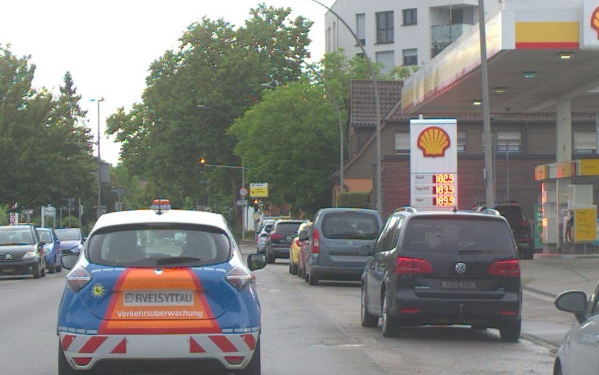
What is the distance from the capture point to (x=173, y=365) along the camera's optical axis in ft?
55.0

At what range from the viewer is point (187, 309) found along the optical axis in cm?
1684

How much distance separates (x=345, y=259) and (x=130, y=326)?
31.1m

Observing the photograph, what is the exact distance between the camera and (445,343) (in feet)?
83.9

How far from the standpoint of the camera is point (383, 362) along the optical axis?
863 inches

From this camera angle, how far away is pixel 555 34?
46674mm

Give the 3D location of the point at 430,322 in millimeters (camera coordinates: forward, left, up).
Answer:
(26657, -1654, -1683)

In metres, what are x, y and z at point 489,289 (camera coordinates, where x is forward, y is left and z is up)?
(26.18, -2.34, -1.24)

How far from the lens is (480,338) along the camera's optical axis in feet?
87.5

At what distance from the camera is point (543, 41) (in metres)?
46.6

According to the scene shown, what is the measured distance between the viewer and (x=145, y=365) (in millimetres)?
16765

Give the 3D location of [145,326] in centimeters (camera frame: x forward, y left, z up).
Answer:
(1677, 122, -109)

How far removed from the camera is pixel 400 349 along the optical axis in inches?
955
